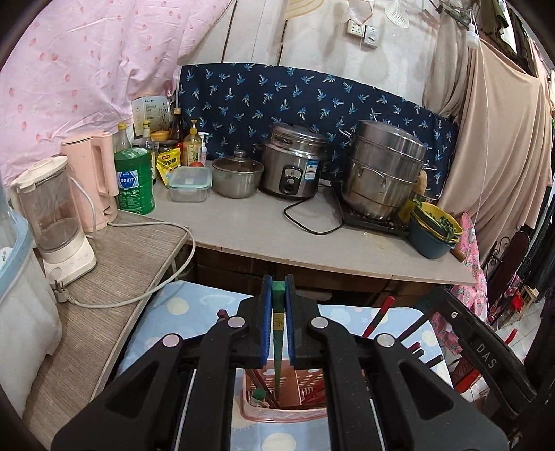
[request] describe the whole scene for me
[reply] A cluttered kitchen corner with a grey counter holding an electric pressure cooker, a metal pot with a lid, a stacked steamer, and bottles and containers. Below it, a black gripper reaches over a light blue patterned surface toward a small pinkish box with sticks in it, with a green-topped stick upright between the jaws. Curtains and cloths hang on both sides.
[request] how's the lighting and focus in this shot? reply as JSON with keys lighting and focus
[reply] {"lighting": "bright and fairly even", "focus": "mostly sharp"}
[request] which one closer to camera, the point located at (276, 333) or the spot at (255, 220)? Reply in plain English.
[reply] The point located at (276, 333).
[request] closer one? the spot at (217, 195) / the spot at (254, 307)
Reply in plain English.
[reply] The spot at (254, 307) is the nearer one.
[request] what depth is the spot at (402, 326) at
A rough figure will do. Reply in plain English.
[reply] 41cm, roughly.
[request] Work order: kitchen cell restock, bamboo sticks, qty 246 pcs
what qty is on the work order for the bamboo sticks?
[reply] 246 pcs
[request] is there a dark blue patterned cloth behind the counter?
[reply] Yes, a dark blue cloth with a small white pattern hangs along the back of the counter.
[request] Range to the spot at (148, 213)? A rough figure will do. Reply in plain English.
[reply] About 56cm.
